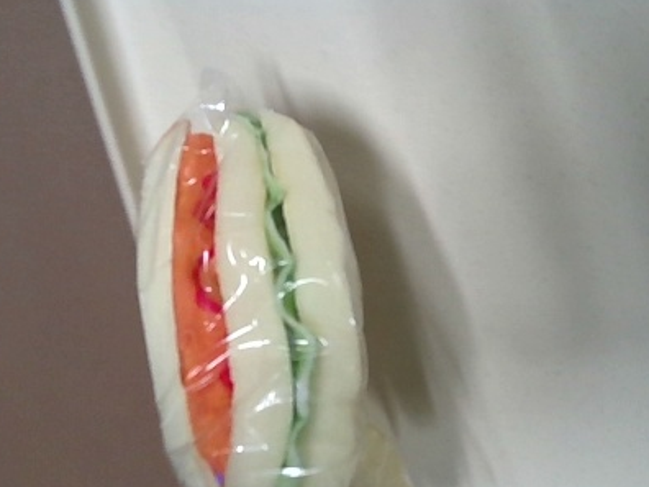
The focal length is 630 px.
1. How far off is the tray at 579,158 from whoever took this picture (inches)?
6.9in
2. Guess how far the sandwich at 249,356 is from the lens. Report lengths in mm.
125mm
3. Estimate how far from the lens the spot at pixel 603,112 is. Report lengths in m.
0.169m
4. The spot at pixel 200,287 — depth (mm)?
135mm
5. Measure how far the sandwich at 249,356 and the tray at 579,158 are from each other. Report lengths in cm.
10.9cm
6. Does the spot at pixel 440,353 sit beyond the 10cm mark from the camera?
yes
